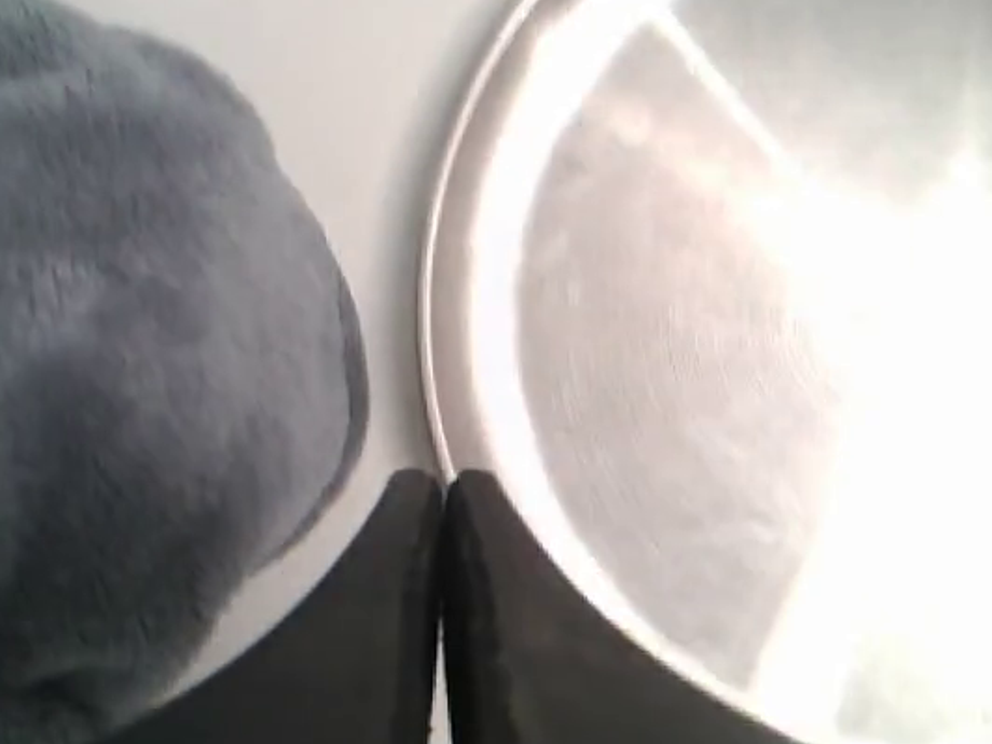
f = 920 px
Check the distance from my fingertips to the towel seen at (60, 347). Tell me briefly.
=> The towel seen at (60, 347) is 8.6 cm away.
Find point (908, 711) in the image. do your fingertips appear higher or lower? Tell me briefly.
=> The fingertips are higher in the image.
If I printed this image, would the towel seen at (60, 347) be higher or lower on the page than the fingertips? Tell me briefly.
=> In the image, the towel seen at (60, 347) appears higher than the fingertips.
